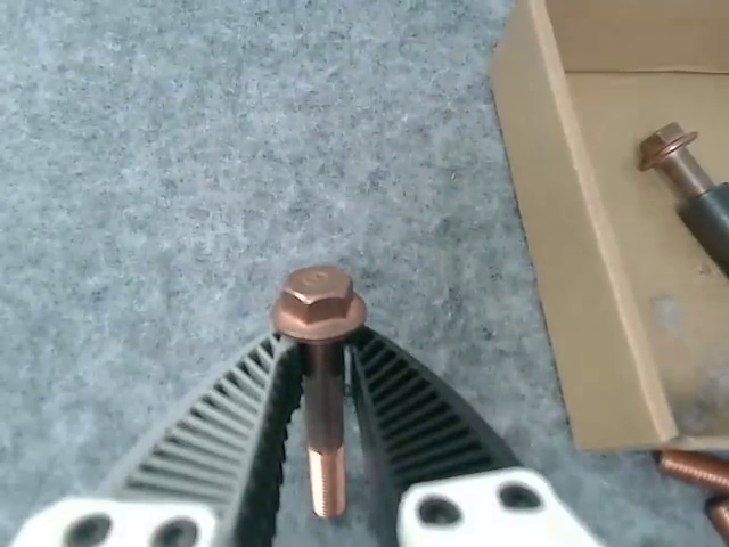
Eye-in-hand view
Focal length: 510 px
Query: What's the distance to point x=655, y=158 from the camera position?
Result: Close to 21.4cm.
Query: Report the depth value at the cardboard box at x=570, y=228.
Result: The depth is 16.8cm.
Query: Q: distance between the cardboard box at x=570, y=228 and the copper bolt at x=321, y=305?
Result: I'd say 9.8cm.
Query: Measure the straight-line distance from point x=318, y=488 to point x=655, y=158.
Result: It's about 18.6cm.
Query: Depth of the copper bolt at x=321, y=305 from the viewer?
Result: 11.2cm or so.
